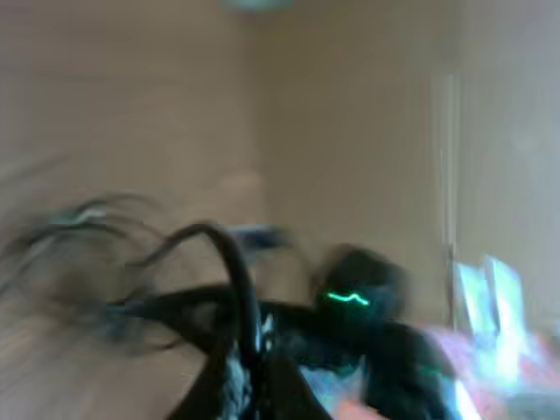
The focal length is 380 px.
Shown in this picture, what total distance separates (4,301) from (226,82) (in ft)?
1.986

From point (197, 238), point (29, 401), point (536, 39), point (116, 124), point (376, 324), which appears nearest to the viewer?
point (376, 324)

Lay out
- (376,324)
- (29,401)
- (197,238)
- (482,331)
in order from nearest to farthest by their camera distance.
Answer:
(376,324) < (29,401) < (197,238) < (482,331)

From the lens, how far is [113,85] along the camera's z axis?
1.581 ft

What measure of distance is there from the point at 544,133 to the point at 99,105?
838mm

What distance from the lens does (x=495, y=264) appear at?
2.910 ft

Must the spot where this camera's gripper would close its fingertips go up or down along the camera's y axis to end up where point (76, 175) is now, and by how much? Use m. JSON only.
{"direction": "up", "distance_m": 0.074}

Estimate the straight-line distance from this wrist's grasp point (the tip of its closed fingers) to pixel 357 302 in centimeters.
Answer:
22.8

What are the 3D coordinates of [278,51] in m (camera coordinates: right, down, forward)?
(-0.006, -0.374, 0.897)

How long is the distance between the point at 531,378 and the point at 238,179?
82.7cm

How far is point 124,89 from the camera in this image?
501 mm

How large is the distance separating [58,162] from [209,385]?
414 mm

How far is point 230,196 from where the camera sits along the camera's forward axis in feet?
2.626

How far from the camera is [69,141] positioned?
41.2 cm

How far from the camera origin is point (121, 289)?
48.5 cm

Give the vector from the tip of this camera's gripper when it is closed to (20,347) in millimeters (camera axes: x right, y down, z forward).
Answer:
(-245, 99, 254)

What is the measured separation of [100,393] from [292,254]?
648mm

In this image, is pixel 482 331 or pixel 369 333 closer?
pixel 369 333

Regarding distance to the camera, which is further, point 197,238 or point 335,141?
point 335,141

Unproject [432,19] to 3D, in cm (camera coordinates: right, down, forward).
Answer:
(31.0, -39.1, 79.2)

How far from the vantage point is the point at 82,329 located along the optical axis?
0.421 meters

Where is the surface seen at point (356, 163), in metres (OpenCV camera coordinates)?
(0.180, -0.110, 0.920)

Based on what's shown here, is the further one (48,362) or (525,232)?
(525,232)

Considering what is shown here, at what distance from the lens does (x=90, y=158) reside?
0.441 m

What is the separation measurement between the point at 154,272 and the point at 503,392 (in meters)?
0.897

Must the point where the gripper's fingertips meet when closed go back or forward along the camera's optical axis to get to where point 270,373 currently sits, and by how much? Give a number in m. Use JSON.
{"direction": "back", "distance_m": 0.027}

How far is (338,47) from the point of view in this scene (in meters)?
0.858
